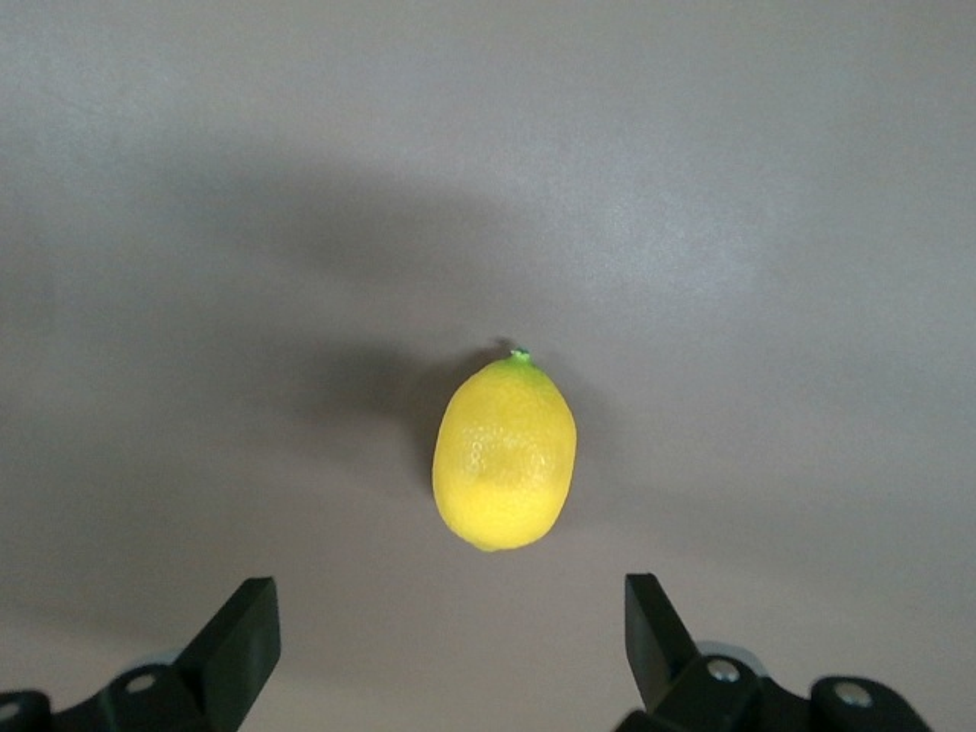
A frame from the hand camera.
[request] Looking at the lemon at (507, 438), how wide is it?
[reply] 5.8 centimeters.
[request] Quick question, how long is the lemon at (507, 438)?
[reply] 9.0 centimeters.
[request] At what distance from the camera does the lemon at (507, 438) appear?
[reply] 24.2 centimeters.
